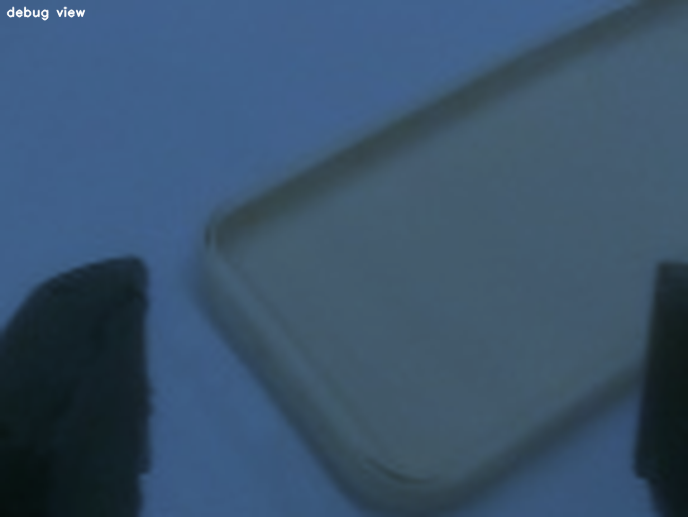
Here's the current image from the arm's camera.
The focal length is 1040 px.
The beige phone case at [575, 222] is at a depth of 238 mm.
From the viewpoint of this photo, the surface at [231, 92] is 261 mm away.
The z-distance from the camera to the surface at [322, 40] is 273 mm.
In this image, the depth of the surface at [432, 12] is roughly 282 mm.
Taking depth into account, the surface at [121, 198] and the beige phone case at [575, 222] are 104 mm apart.
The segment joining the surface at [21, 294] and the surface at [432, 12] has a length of 133 mm.
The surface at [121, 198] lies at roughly 239 mm from the camera.
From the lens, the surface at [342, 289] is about 225 mm away.
